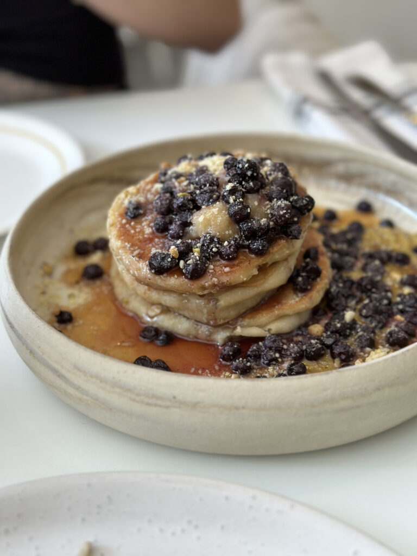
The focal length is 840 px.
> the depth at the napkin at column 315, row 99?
70.7 centimetres
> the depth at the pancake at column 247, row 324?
45.9 centimetres
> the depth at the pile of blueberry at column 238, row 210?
43.9 centimetres
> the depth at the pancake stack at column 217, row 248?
44.0 centimetres
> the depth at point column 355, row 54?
76.0 centimetres
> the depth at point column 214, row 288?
43.9 centimetres
